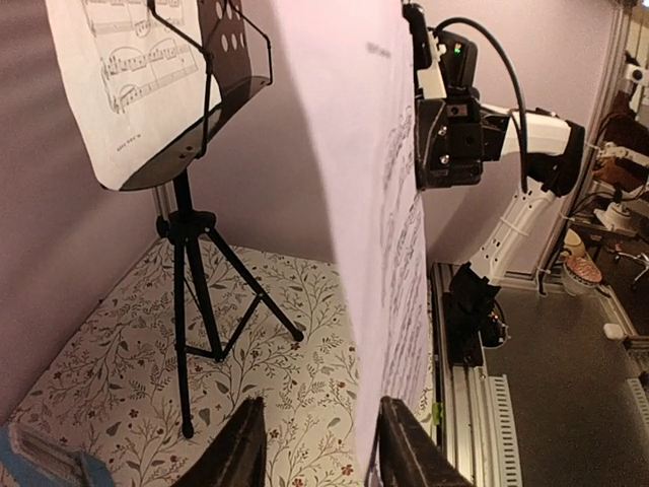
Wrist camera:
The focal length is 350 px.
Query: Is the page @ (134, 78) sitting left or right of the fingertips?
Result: To reach the page @ (134, 78), the hand has to go left.
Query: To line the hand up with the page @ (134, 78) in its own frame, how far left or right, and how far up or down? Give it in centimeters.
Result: The sideways and vertical offset from the gripper's axis to the page @ (134, 78) is 11.4 centimeters to the left and 10.0 centimeters up.
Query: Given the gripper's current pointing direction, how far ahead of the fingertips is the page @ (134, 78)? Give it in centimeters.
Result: Only counting the approach direction, the page @ (134, 78) is forward of the fingertip plane by 13.5 centimeters.
